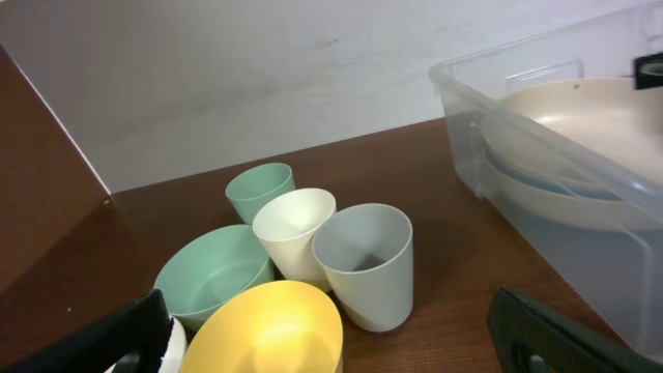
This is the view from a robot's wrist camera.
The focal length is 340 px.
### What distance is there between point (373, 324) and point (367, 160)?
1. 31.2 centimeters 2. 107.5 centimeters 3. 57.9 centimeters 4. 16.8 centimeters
1.

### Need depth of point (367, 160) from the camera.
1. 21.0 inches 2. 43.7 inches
1.

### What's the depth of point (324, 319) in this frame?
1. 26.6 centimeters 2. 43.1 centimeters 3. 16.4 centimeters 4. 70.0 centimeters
1.

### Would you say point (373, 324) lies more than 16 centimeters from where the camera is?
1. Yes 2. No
1.

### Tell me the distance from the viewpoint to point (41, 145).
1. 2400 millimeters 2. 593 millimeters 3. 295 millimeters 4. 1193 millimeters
2.

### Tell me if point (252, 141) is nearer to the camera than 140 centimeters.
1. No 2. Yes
2.

